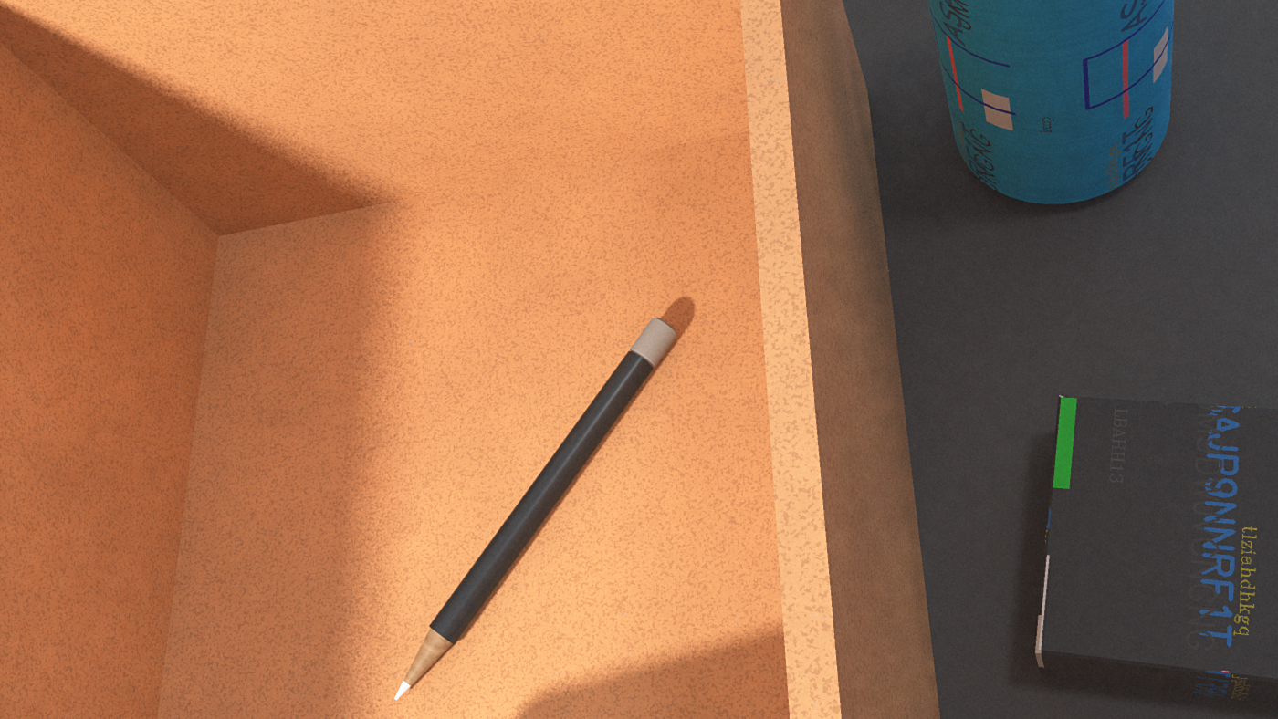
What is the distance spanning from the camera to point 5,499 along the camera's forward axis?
1.352 ft

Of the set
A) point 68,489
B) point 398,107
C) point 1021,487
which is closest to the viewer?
point 1021,487

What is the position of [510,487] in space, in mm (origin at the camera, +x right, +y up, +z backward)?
(-42, -42, -460)

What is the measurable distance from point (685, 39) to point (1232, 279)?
0.181m

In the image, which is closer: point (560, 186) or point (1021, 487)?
point (1021, 487)

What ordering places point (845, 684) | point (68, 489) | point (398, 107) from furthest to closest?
1. point (398, 107)
2. point (68, 489)
3. point (845, 684)

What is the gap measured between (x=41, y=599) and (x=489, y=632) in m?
0.133

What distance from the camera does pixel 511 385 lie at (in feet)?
1.564

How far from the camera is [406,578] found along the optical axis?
0.458 meters

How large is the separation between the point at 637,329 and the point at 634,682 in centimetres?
11.8

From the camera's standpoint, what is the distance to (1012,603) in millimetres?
399

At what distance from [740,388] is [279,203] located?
19.4 centimetres

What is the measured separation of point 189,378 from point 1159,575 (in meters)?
0.335

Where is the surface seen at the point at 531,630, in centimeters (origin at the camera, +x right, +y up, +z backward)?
(-3.3, -8.4, -43.7)

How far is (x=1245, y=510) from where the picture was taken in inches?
14.37

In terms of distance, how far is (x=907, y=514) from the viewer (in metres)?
0.393

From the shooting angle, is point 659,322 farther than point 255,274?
No

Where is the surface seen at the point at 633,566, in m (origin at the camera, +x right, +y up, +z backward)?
(-0.002, -0.064, -0.436)

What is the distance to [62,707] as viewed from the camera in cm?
42.2

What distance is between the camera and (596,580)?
0.437 m

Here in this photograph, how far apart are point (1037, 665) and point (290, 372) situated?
10.79 inches

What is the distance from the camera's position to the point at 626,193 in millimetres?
496
